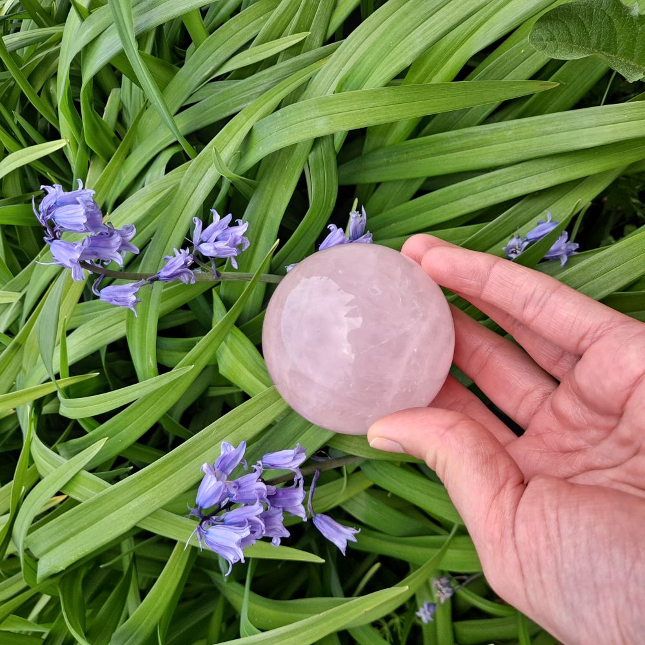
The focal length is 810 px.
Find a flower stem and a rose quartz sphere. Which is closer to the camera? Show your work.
Flower stem: pixel (198, 275), depth ≈ 29.9 cm
Rose quartz sphere: pixel (357, 336), depth ≈ 27.2 cm
Compare the depths: 27.2 < 29.9
Closer to the camera: rose quartz sphere
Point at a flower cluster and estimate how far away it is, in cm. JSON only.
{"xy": [119, 243], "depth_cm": 28.1}
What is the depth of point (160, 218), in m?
0.326
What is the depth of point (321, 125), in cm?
30.0
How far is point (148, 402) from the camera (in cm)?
29.9
